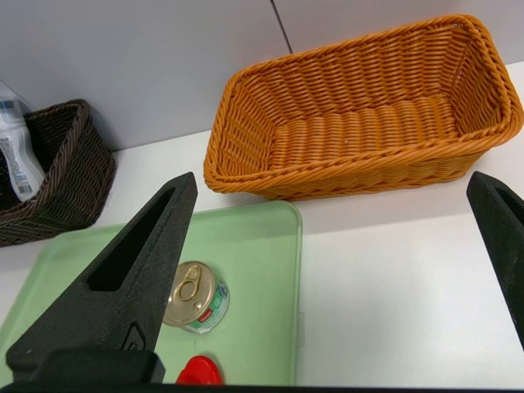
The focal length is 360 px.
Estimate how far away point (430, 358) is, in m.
0.283
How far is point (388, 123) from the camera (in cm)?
43.1
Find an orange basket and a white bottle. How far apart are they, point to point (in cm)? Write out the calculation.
Orange basket: pixel (371, 113), depth: about 45.1 cm
White bottle: pixel (12, 135), depth: about 50.0 cm
Offset in the image plane: about 50.2 cm
Depth offset = 50.0 - 45.1 = 4.9 cm
Total distance = sqrt(offset in the image plane^2 + depth offset^2) = sqrt(50.2^2 + 4.9^2) = 50.4 cm
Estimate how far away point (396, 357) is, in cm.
29.1
